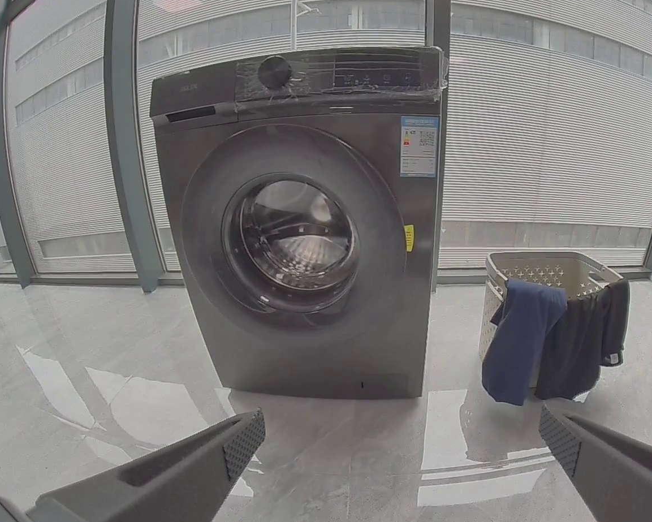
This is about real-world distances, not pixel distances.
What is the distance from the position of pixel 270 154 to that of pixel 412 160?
0.867 ft

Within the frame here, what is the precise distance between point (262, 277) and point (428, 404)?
55.3cm

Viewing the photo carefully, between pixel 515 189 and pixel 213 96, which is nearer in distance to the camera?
pixel 213 96

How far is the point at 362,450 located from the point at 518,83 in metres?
1.506

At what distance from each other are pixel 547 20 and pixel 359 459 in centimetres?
180.9

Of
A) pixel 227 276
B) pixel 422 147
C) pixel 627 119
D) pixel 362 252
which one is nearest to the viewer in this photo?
pixel 422 147

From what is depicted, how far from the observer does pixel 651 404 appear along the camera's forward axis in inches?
18.58

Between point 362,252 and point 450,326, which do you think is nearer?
point 362,252

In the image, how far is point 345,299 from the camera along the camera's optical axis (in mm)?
639

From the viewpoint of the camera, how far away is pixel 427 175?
1.656ft

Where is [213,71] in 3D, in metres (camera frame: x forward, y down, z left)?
(0.508, -0.357, 0.230)

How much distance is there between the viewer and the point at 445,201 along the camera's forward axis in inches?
49.96

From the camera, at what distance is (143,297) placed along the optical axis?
4.958 ft

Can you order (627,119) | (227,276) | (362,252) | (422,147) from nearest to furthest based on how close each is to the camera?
(422,147), (362,252), (227,276), (627,119)

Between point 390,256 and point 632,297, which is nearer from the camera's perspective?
point 390,256

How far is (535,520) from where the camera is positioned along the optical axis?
1.202 feet

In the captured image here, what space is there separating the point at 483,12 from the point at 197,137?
125.6cm

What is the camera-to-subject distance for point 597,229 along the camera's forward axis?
115.7 cm

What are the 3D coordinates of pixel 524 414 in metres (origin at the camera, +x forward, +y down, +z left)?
(0.612, 0.422, -0.513)

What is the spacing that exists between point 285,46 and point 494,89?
3.019ft

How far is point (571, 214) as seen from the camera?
1161mm

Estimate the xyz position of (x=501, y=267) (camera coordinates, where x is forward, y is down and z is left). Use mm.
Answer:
(788, 20, -529)

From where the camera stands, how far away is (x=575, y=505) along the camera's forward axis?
0.354 m
